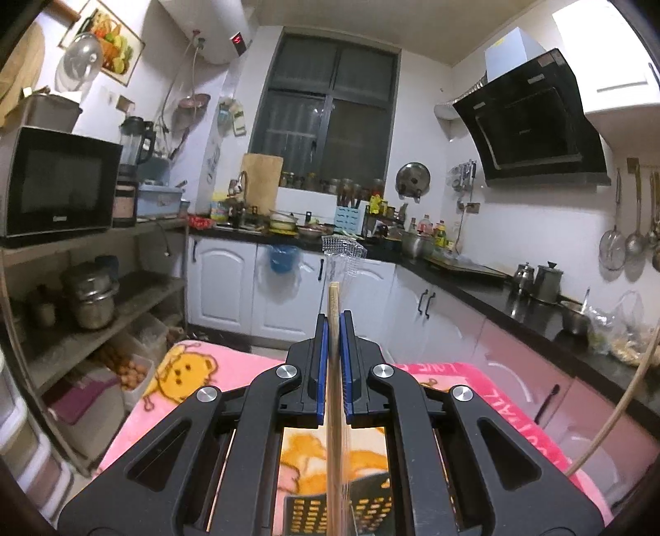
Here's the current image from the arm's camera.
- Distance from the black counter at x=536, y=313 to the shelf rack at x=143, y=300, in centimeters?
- 158 cm
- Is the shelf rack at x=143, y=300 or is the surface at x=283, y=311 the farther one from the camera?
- the surface at x=283, y=311
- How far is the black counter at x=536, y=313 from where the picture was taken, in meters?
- 0.61 m
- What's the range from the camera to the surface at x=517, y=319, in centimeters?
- 55 cm
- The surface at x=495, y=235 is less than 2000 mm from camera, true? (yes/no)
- yes
